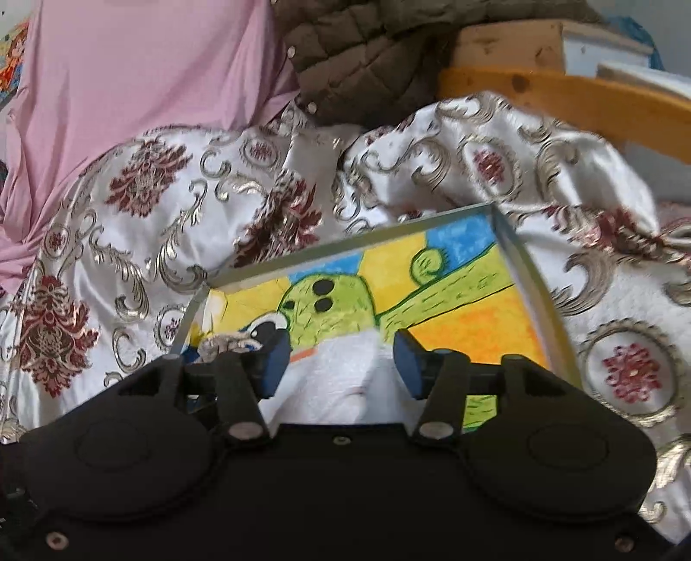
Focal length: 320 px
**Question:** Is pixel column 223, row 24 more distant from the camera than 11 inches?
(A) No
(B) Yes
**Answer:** B

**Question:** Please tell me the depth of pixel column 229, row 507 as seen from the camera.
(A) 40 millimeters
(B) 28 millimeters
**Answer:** A

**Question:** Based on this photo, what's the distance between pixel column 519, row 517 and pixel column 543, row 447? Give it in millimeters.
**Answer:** 18 millimeters

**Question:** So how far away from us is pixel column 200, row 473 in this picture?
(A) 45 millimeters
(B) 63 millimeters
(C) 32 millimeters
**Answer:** A

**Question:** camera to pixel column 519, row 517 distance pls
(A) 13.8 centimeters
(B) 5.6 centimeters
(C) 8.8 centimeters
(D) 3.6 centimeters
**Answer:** D

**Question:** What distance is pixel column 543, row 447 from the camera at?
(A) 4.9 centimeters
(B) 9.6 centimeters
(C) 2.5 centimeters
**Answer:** A

